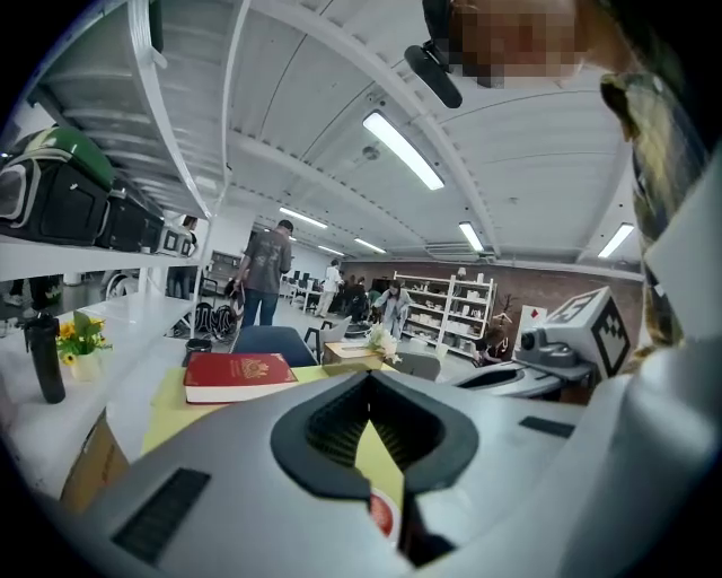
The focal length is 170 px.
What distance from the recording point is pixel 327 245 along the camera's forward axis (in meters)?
5.372

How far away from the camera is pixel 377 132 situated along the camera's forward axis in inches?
49.19

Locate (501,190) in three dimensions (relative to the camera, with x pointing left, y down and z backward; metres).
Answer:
(-1.966, -1.400, -1.841)

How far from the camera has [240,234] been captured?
175.00 inches

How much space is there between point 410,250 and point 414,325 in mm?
2353

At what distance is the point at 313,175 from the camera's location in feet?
8.121

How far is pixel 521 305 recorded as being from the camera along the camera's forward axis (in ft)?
10.267

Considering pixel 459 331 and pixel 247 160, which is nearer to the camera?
pixel 247 160

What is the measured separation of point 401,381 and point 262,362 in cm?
49.0

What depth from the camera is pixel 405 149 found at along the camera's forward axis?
54.87 inches

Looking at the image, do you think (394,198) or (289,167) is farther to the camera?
(394,198)

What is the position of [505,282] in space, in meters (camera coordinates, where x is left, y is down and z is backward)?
(-3.543, -0.132, -3.529)

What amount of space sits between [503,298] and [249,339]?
15.831 ft

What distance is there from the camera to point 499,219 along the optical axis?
8.274ft

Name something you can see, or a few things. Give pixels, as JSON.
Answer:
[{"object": "apple", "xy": [381, 516]}]

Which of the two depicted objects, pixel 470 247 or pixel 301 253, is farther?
pixel 301 253

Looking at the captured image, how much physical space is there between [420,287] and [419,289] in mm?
89

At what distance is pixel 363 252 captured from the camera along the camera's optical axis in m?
5.635
